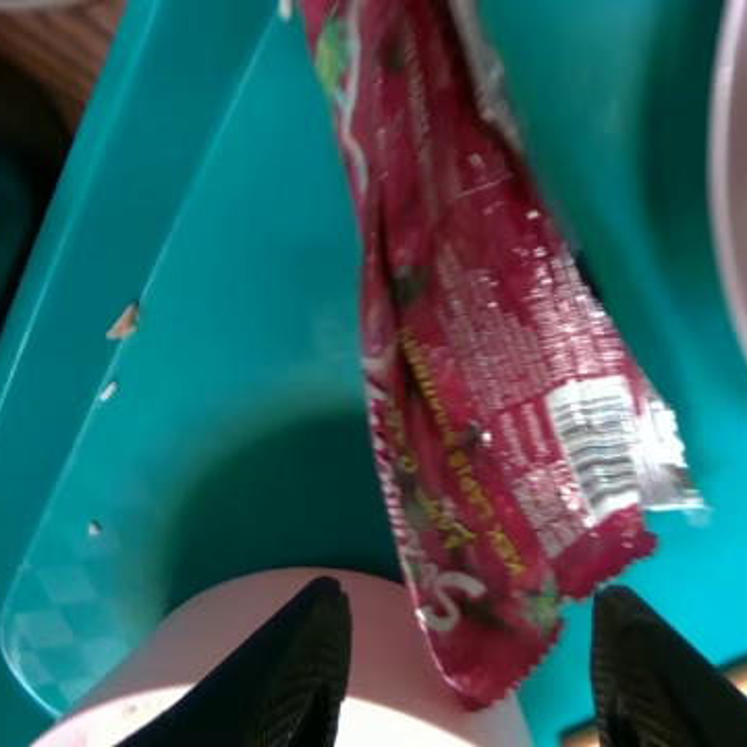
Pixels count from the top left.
<question>How far are you from the red wrapper? Measure from the fingertips.</question>
<answer>42 mm</answer>
